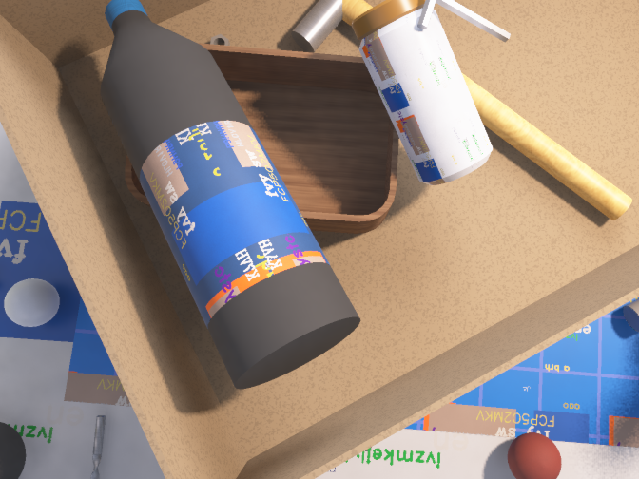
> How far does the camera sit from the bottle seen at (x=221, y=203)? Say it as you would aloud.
thirty-five centimetres
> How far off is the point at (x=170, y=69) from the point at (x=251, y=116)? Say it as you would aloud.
fourteen centimetres
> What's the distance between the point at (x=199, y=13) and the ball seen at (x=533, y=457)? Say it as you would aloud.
forty-nine centimetres
